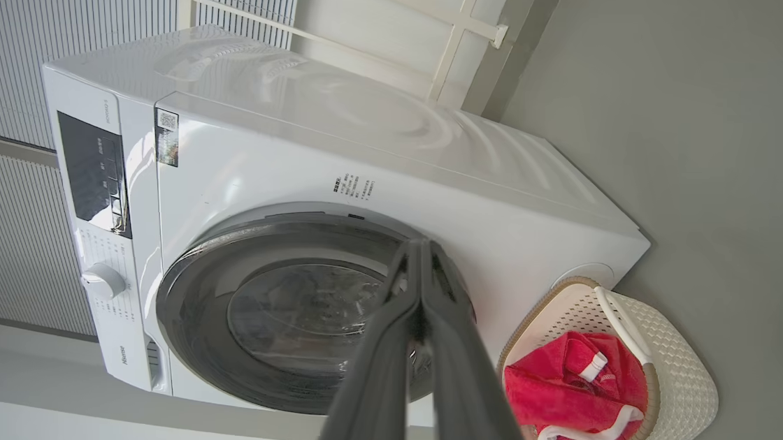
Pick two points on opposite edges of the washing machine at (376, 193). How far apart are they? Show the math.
Physical size ≈ 86.2 cm
Opposite edges: (80, 262), (557, 152)
Size in pixels = sqrt((557 - 80)^2 + (262 - 152)^2) = 490 px
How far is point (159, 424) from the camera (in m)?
1.620
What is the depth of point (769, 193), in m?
0.391
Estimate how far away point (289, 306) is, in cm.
57.1
